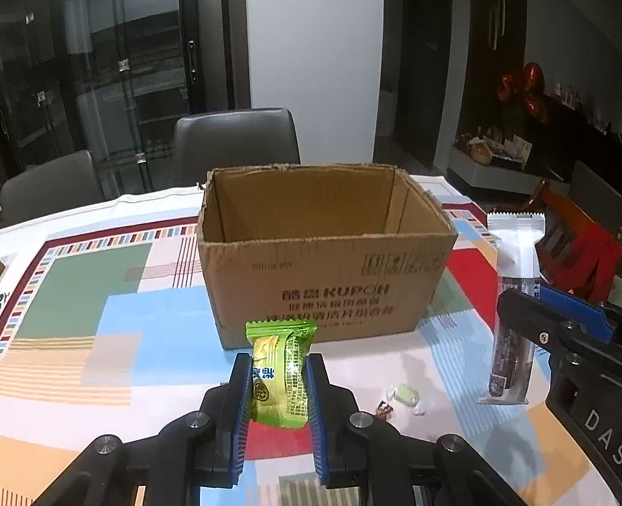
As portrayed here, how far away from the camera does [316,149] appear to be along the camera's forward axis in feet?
4.58

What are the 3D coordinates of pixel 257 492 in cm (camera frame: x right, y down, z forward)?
(-4.1, 20.1, 19.7)

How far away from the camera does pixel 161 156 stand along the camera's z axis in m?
1.36

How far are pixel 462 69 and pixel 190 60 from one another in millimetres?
2059

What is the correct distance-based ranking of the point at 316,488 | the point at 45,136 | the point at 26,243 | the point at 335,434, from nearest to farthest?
1. the point at 335,434
2. the point at 316,488
3. the point at 26,243
4. the point at 45,136

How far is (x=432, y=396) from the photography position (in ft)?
0.92

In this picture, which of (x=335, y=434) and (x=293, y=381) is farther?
(x=293, y=381)

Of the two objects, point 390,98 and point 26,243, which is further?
point 390,98

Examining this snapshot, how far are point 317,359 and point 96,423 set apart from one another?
0.924 feet

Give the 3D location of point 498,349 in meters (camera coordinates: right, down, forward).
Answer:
(0.099, 0.046, 0.131)

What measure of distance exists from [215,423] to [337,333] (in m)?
0.26

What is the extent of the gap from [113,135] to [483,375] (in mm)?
1672

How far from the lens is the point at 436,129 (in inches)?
99.78

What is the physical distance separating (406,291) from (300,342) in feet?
0.67

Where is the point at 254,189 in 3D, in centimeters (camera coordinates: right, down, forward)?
(-6.6, -7.6, 35.0)

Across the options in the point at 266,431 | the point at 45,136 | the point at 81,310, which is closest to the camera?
the point at 266,431

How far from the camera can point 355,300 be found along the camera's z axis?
0.940 ft

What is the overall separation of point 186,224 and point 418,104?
3.04 meters

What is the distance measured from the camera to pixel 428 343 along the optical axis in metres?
0.33

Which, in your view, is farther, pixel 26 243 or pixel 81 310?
pixel 26 243

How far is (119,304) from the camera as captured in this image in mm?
355

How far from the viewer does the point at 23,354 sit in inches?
10.28

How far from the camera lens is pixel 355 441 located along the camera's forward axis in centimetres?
7.0
